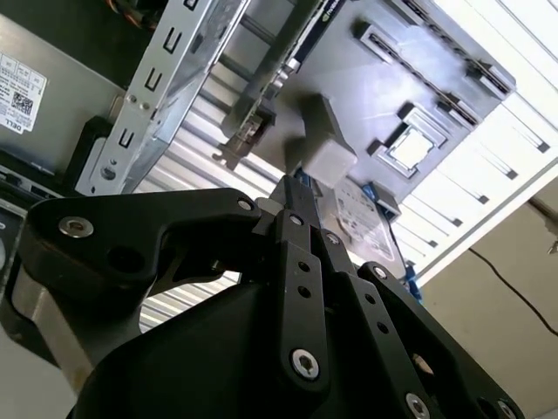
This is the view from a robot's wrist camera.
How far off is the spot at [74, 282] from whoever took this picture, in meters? Approximately 0.065 m
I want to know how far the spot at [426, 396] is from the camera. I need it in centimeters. Approximately 6.7 cm
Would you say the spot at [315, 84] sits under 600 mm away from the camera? Yes
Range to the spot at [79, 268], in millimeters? Approximately 64 mm
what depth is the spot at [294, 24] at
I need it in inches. Approximately 12.2 in
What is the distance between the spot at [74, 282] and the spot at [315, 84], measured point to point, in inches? Approximately 12.0 in
